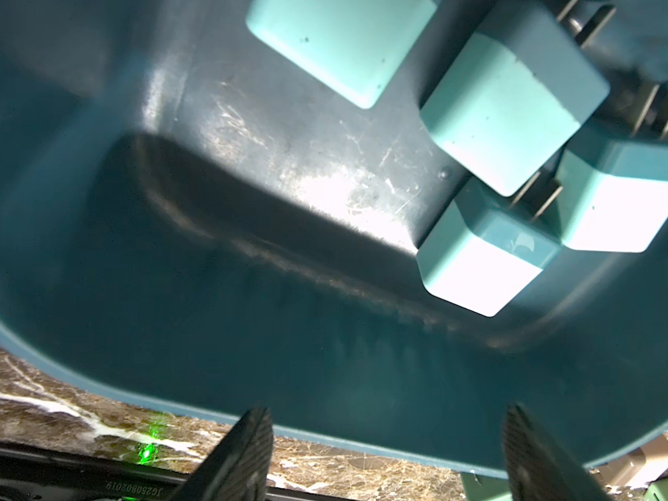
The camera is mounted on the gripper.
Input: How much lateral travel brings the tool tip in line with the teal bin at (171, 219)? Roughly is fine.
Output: I'd say 3 in left.
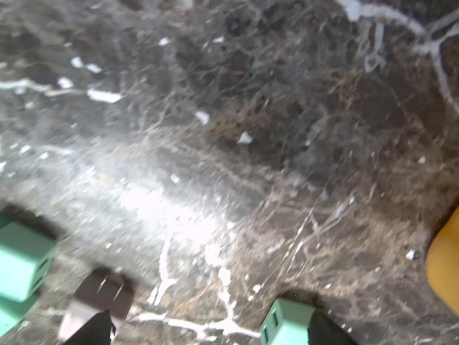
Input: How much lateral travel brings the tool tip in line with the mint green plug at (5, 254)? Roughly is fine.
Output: I'd say 5 in left.
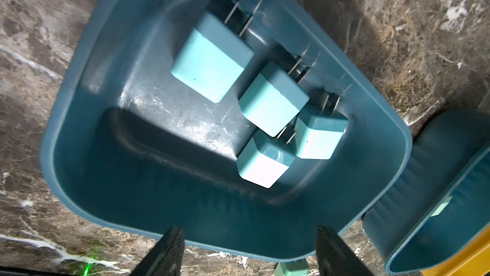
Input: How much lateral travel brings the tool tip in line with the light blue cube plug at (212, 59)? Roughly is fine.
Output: I'd say 1 in left.
